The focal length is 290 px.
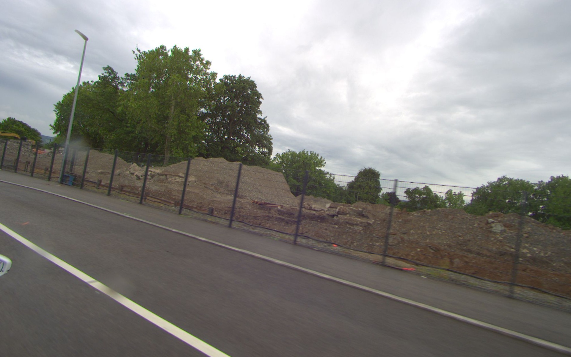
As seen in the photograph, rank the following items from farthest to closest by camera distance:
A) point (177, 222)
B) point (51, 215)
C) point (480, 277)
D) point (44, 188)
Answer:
point (44, 188) > point (480, 277) > point (177, 222) > point (51, 215)

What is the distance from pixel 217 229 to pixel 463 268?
9956 millimetres

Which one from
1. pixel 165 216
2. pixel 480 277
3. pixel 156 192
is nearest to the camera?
pixel 165 216

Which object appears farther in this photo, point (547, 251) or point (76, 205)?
point (547, 251)

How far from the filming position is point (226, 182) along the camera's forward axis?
117ft

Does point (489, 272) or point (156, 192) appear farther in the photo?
point (156, 192)

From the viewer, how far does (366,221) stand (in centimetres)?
2010

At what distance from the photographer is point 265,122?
5344cm

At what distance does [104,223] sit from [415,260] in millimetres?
11938

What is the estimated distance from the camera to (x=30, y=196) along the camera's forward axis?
10333 millimetres

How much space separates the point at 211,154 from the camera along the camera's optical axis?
194ft

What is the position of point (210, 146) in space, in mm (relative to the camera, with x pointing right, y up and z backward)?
(-13535, 6844, -51789)

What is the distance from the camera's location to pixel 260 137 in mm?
55114

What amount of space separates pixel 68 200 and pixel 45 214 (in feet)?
11.9

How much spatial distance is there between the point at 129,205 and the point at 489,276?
14.2 m

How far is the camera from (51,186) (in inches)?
553

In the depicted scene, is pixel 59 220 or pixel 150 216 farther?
pixel 150 216

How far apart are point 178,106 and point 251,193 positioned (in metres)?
20.4

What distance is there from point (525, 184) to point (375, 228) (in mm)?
77663

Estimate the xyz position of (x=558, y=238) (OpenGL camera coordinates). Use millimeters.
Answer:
(15038, -2766, -16223)

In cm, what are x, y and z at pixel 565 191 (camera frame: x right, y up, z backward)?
(6581, -105, -6925)

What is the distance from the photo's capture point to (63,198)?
11.0 m

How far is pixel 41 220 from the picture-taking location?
22.5 ft
